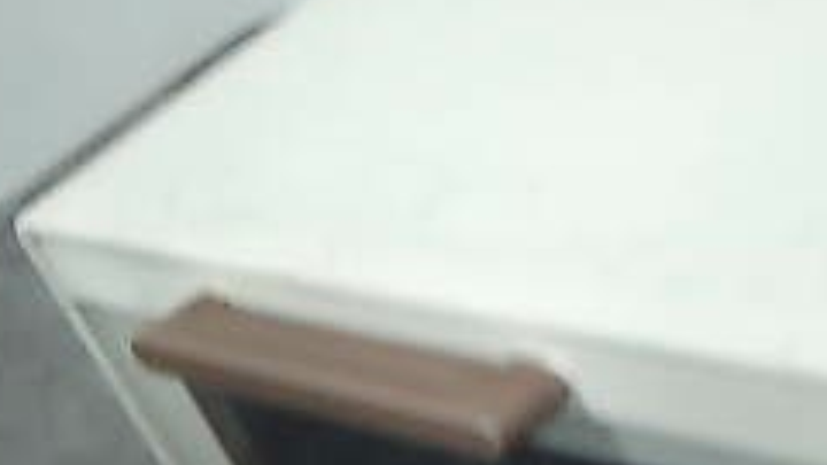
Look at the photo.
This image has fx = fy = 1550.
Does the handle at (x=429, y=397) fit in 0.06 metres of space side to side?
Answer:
yes
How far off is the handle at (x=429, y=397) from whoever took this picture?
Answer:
about 37.2 centimetres
